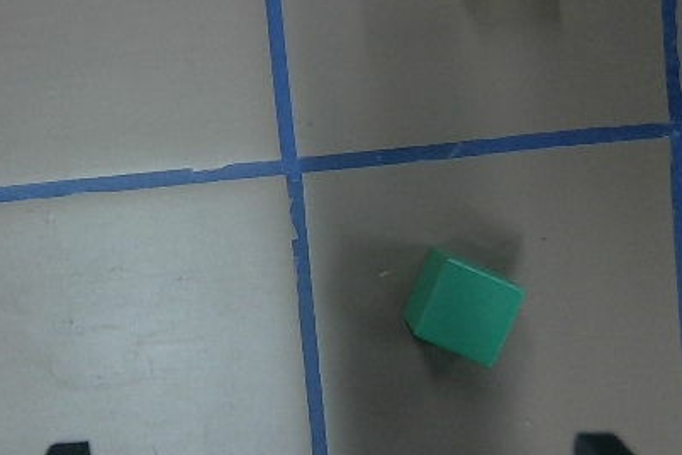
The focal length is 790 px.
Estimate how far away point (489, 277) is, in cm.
45.5
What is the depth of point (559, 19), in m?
0.49
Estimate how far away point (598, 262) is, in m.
0.50
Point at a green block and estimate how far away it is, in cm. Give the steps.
Pixel: (462, 306)
Edge pixels: (446, 347), (478, 269)
Apparent span = sqrt((478 - 446)**2 + (347 - 269)**2) = 84 px
True span ~ 4.9 cm
Depth = focal length * true span / apparent span = 790 * 4.9 / 84 = 46.1 cm
